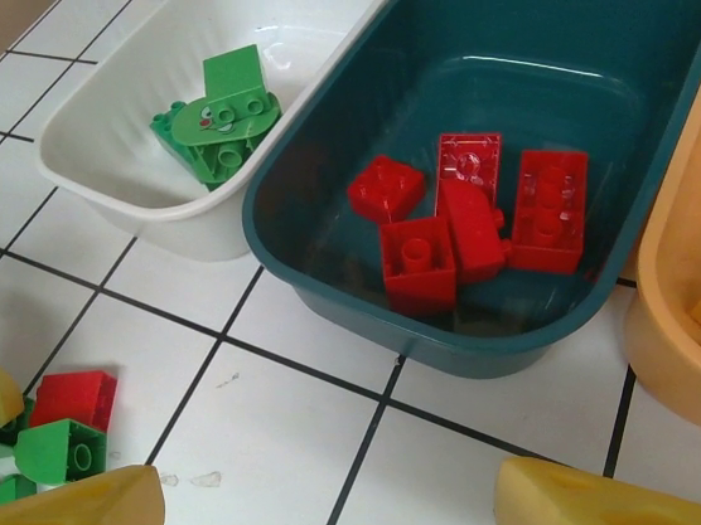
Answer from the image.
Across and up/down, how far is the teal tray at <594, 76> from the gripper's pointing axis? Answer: Right 16.9 centimetres and up 6.5 centimetres
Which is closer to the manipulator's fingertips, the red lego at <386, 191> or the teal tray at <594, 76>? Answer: The red lego
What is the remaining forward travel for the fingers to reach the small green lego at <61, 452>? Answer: ~11.2 centimetres
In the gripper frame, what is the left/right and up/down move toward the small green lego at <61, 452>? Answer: Left 12.4 centimetres and down 9.5 centimetres
